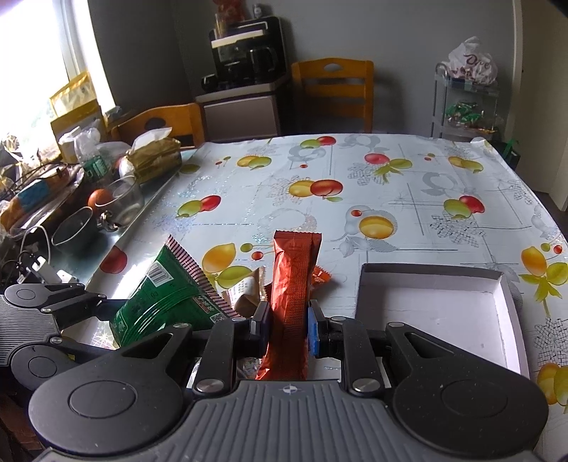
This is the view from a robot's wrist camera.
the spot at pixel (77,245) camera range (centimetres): 43.8
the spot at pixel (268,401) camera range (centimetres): 5.1
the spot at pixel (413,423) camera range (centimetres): 4.1
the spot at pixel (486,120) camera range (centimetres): 102.1
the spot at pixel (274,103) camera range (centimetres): 111.4
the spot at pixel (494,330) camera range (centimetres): 23.7
